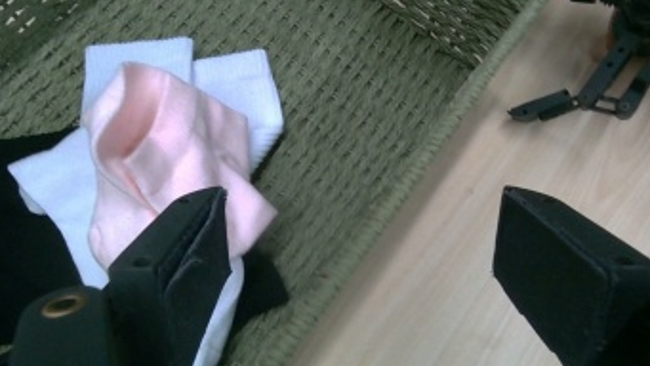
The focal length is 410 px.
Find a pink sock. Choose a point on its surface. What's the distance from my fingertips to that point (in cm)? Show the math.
Where the fingertips would meet: at (359, 210), depth ≈ 11.2 cm
Pink sock: at (168, 136), depth ≈ 21.0 cm
Forward = object depth − fingertip depth = 21.0 − 11.2 = 9.8 cm
Right of the fingertips ≈ -8.8 cm
Down from the fingertips ≈ -3.2 cm
Distance = √(forward² + right² + down²) = √(9.8² + (-8.8)² + (-3.2)²) = 13.6 cm
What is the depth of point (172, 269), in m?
0.070
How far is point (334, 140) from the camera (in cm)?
27.9
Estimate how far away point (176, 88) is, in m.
0.218
